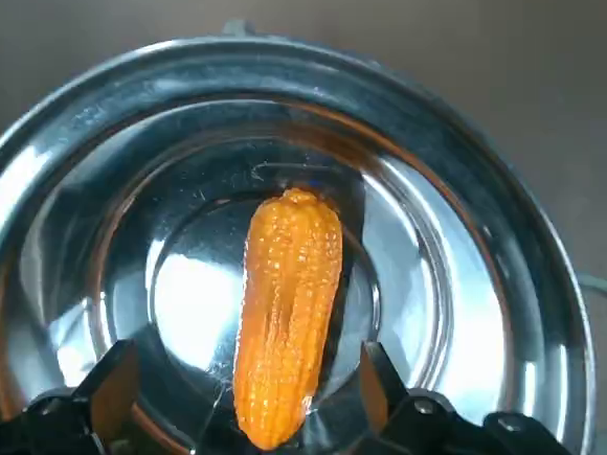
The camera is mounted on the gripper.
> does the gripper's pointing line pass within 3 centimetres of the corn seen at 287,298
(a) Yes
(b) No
(a)
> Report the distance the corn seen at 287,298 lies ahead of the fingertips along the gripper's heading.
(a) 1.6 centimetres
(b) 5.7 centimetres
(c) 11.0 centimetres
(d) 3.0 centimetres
(d)
